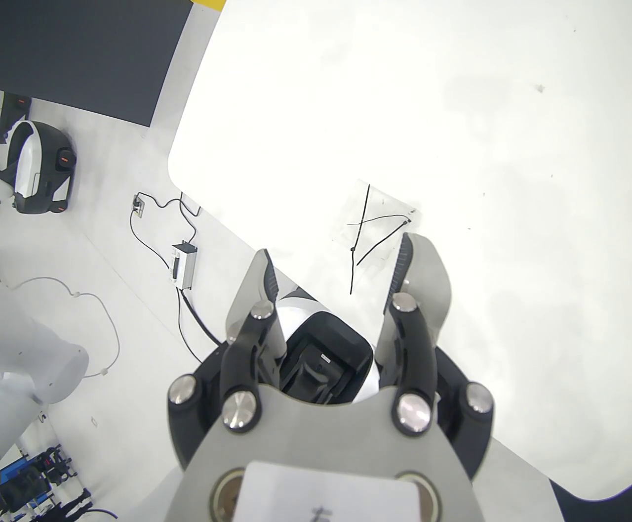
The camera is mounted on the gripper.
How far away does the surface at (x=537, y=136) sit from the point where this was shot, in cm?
It's roughly 27.8 centimetres from the lens.
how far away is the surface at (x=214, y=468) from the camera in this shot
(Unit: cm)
Close to 4.8 centimetres.
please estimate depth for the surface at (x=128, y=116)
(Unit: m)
1.328 metres from the camera.
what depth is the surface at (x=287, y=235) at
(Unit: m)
Close to 0.414 metres.
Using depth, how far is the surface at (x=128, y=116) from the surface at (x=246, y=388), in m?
1.925 metres or so.
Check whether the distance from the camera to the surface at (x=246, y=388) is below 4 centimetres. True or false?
False
